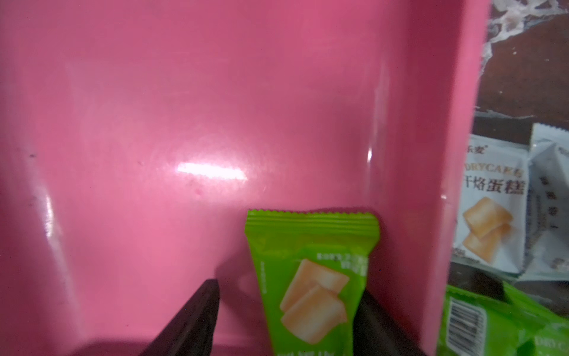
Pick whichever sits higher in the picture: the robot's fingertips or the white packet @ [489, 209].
The white packet @ [489, 209] is higher in the picture.
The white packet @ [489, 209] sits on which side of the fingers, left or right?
For the white packet @ [489, 209], it's right.
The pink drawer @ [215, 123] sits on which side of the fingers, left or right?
For the pink drawer @ [215, 123], it's left.
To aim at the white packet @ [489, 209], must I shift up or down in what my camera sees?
Shift up, then it points at the white packet @ [489, 209].
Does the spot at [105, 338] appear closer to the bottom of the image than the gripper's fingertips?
Yes.
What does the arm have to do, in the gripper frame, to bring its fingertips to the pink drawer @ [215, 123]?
Measured from the fingertips in the gripper's frame, the pink drawer @ [215, 123] lies 1.1 inches left, 2.7 inches up and 0.7 inches forward.
